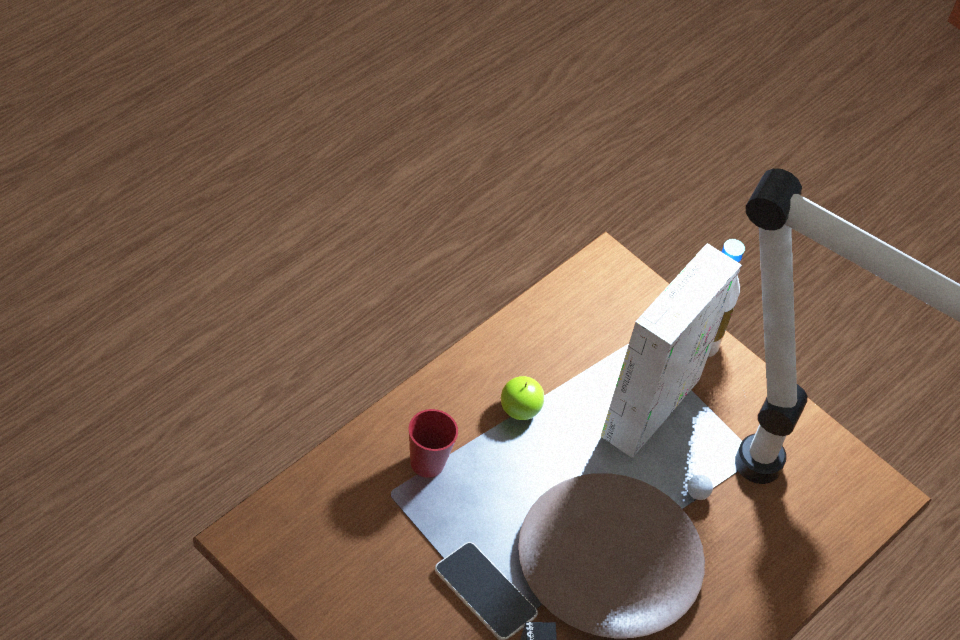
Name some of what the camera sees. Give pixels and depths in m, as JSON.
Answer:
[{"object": "plate", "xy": [611, 555], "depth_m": 2.646}, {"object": "phone", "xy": [486, 591], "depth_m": 2.584}]

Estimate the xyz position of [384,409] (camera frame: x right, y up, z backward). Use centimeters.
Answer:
(-13.8, -13.0, -275.5)

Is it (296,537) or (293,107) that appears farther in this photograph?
(293,107)

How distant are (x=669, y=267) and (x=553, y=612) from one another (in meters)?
1.328

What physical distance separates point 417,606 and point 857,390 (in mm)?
1363

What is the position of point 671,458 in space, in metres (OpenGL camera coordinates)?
(0.278, -0.201, -2.760)

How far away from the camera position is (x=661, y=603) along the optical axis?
260.2 centimetres

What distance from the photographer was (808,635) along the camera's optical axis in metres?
3.307

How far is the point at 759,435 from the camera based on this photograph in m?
2.696

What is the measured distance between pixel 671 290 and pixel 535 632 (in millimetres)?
517

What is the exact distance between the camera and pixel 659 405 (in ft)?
8.855

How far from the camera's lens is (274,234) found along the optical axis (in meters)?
3.698

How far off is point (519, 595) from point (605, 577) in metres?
0.127

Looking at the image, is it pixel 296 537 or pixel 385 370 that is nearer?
pixel 296 537

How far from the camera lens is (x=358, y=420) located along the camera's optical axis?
8.984 feet

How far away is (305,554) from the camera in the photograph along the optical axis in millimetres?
2597

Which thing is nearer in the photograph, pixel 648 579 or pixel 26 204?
pixel 648 579

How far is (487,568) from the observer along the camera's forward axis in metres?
2.605
